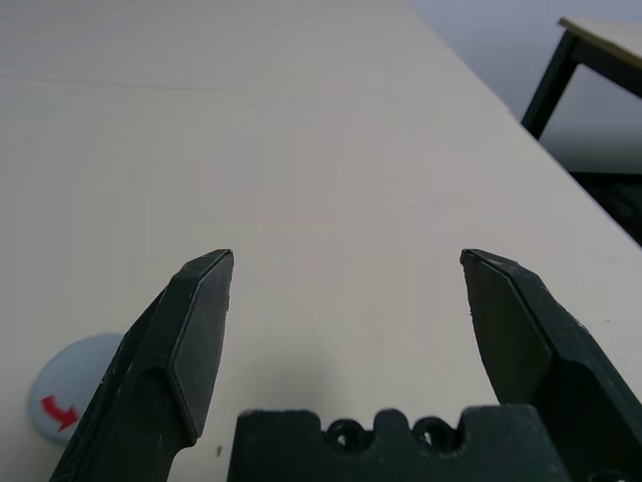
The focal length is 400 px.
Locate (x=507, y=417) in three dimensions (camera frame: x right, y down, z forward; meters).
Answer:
(0.030, 0.028, 0.060)

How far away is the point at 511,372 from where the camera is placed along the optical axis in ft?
0.30

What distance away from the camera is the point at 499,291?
10.2 cm

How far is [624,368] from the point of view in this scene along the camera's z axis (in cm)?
21.3

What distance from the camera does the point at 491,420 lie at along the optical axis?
6.0 centimetres

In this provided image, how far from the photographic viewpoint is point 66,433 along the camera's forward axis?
16.2cm

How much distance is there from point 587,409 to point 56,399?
19.7 cm

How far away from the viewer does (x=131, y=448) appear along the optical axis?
2.63 inches

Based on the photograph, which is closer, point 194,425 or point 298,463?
point 298,463

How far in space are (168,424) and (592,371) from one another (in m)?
0.08

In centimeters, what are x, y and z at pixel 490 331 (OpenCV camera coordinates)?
(4.7, 2.5, 10.5)

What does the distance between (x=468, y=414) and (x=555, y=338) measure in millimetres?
32

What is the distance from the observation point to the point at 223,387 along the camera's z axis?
186 millimetres

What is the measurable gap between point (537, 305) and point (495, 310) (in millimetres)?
15

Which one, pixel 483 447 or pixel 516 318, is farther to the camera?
pixel 516 318

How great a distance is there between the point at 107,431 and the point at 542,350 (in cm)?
8.2

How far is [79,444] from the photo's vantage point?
0.06m

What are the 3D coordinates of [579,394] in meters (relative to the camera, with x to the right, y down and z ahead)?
(0.051, 0.030, 0.075)

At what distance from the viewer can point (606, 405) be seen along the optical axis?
68mm

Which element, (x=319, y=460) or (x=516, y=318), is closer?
(x=319, y=460)
